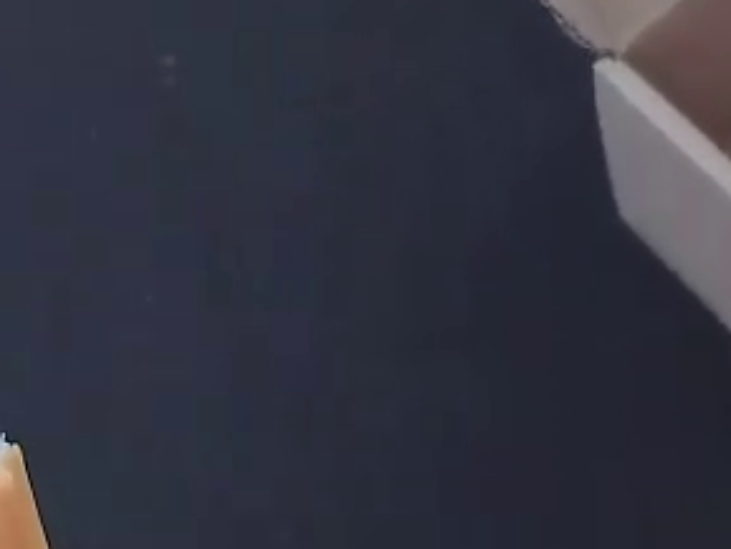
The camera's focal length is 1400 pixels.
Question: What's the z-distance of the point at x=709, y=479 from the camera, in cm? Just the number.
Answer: 35.3

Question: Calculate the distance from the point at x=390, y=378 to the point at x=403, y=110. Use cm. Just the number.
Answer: 8.3

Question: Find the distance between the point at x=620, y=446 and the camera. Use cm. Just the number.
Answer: 36.2

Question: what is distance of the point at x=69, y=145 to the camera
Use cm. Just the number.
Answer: 43.5

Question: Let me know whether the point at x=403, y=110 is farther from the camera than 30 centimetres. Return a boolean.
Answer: True

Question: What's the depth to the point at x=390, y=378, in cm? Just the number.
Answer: 38.3

